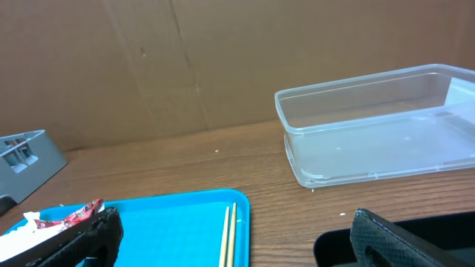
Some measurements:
To be in line with the chopstick located at (226, 216), the fingertips should slide 0.014 meters left.
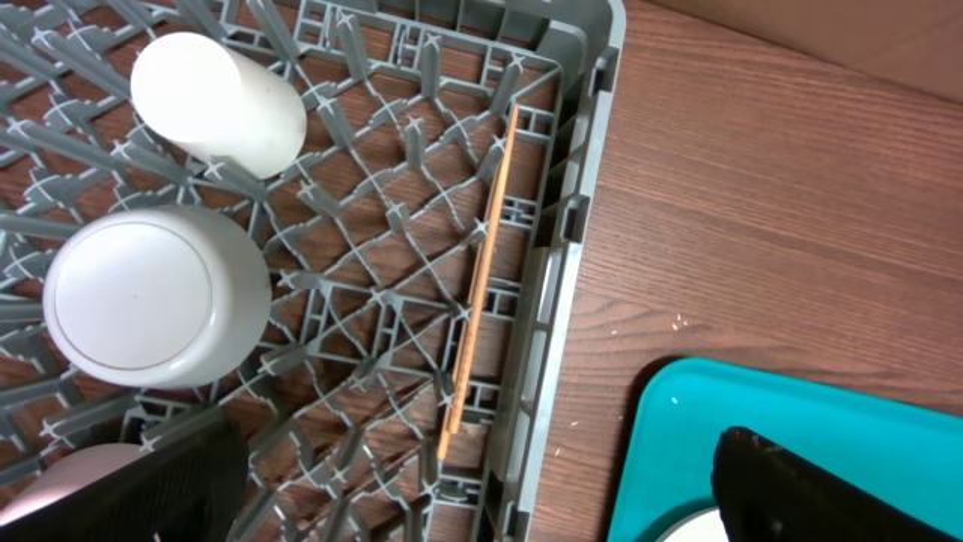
To be in line with the wooden chopstick, the fingertips should slide 0.010 meters right.
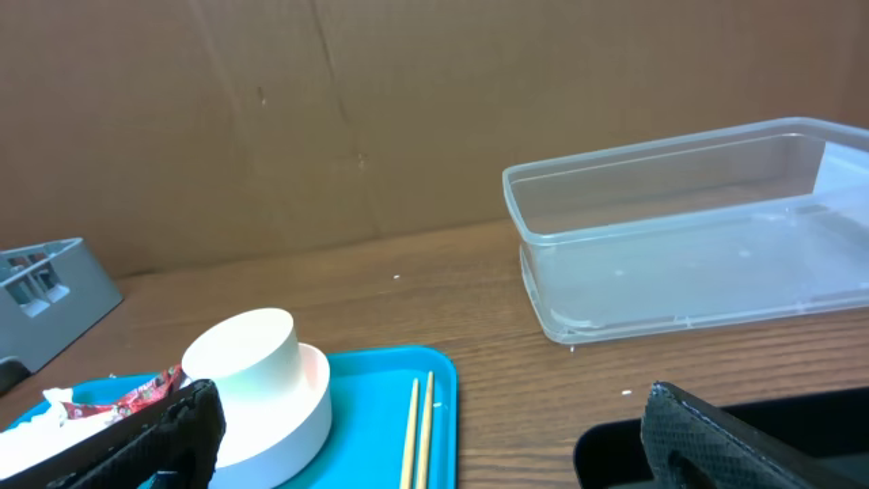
To be in line with the chopstick located at (414, 389), the fingertips should slide 0.014 meters left.
